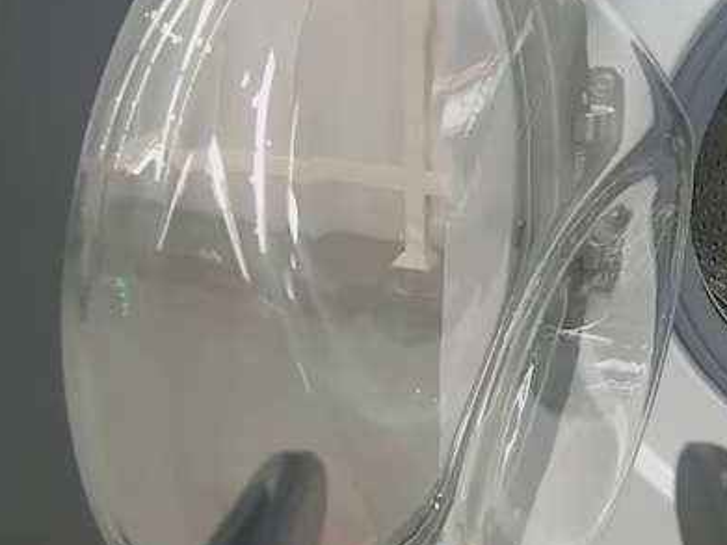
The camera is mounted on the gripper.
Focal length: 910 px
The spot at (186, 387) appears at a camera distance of 9.1 inches.
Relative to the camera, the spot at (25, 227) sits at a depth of 8.4 inches.
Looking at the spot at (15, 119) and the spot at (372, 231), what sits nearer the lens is the spot at (15, 119).
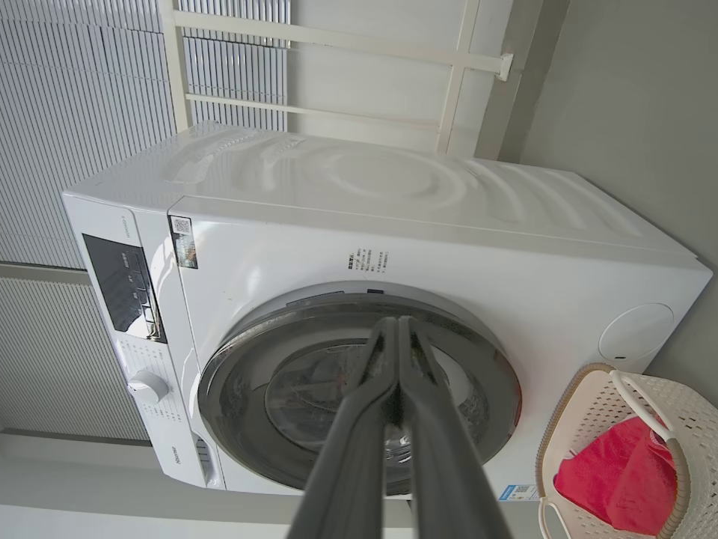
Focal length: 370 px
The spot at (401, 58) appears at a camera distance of 47.0 inches.
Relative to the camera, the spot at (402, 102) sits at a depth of 49.5 inches.
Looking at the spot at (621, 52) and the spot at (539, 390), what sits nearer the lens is the spot at (539, 390).
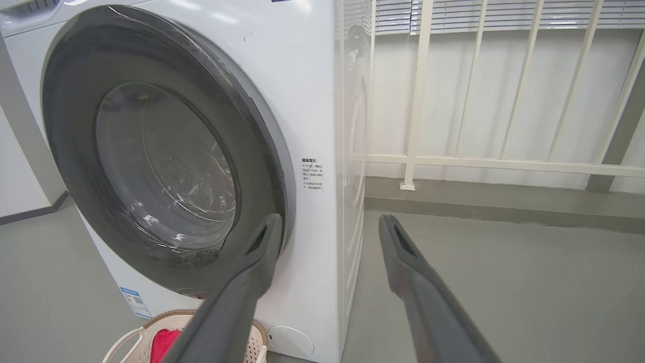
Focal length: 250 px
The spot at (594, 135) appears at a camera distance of 39.8 inches.
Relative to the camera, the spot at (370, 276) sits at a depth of 32.5 inches.
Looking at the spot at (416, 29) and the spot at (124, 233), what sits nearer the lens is the spot at (124, 233).
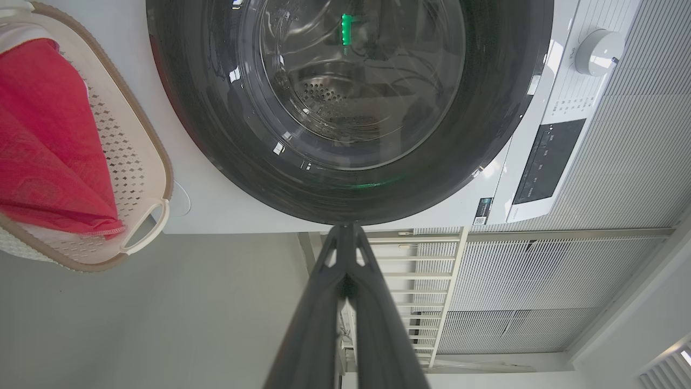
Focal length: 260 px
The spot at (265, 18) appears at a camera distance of 13.5 inches.
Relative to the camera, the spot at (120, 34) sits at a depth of 13.9 inches.
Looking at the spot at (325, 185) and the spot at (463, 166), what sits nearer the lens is the spot at (463, 166).
